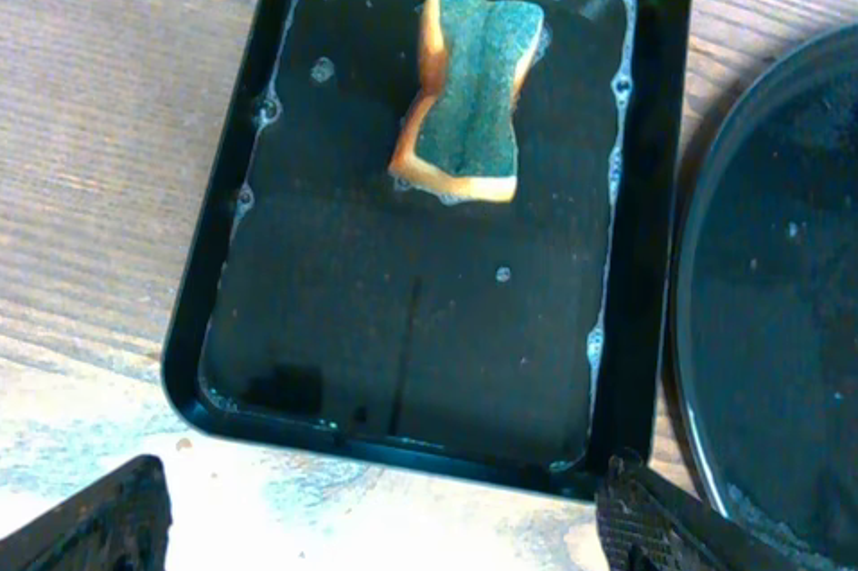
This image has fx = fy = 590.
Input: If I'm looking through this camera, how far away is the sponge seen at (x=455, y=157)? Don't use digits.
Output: twenty-four centimetres
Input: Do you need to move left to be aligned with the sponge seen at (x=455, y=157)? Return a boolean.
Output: false
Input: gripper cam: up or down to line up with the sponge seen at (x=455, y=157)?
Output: up
